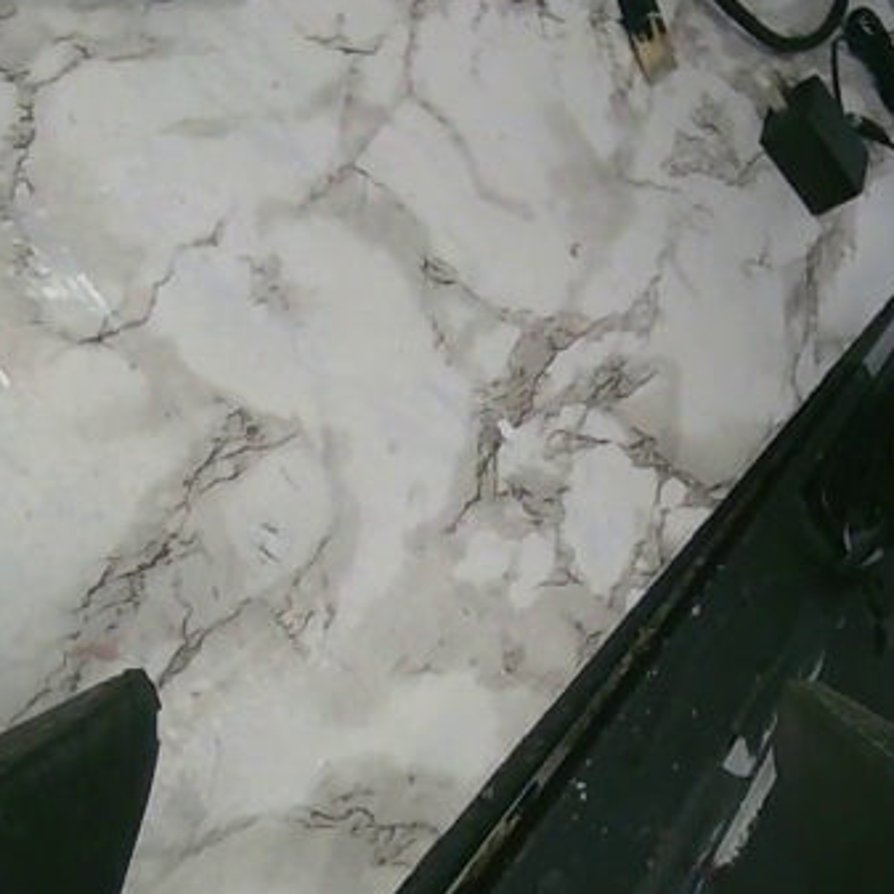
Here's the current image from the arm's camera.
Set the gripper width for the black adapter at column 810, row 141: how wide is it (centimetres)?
About 3.8 cm
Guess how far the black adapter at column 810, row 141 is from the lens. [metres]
About 0.465 m
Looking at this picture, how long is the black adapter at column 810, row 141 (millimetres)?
About 54 mm
